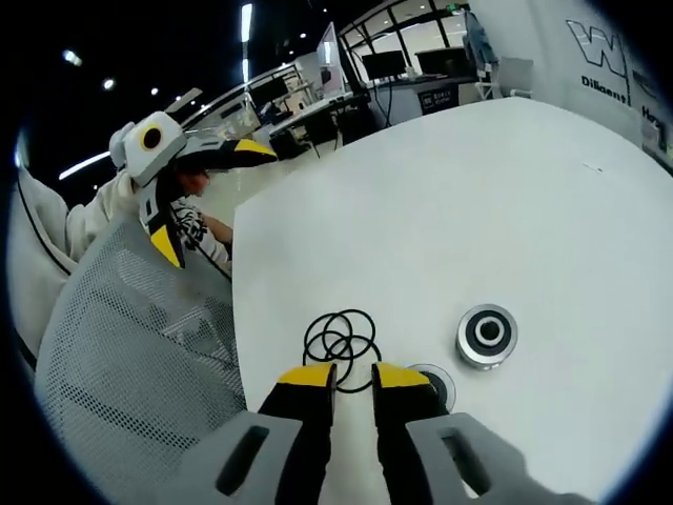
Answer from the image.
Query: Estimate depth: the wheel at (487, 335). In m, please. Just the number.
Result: 0.116
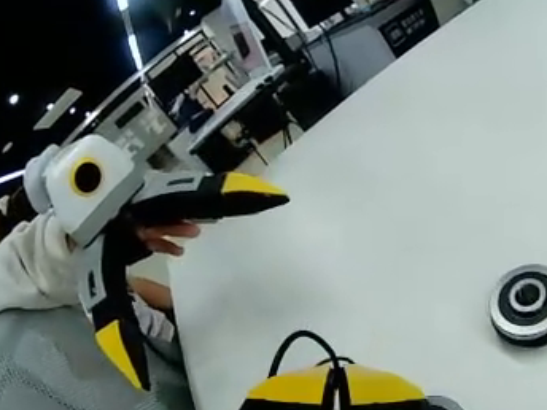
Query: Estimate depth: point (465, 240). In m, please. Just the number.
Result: 0.200
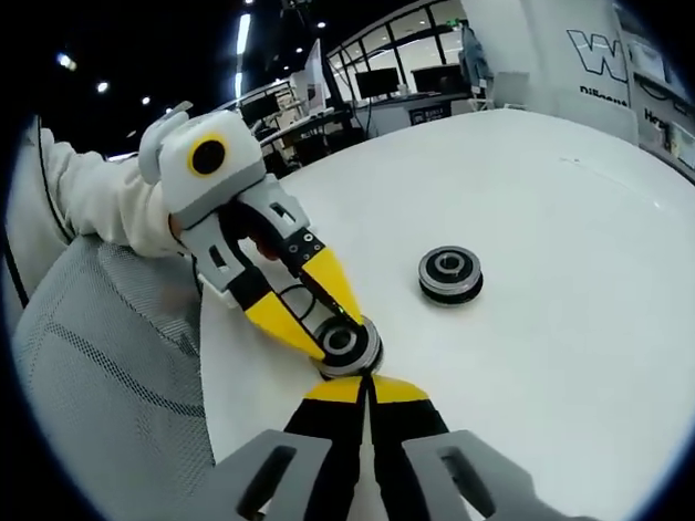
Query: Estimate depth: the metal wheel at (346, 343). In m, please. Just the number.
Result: 0.123
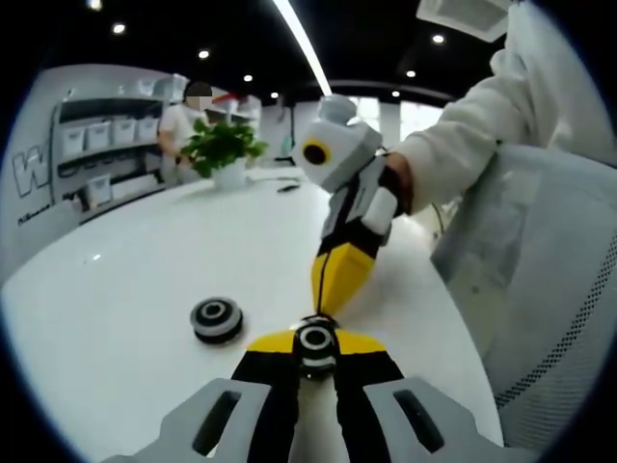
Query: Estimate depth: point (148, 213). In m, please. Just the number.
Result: 0.494
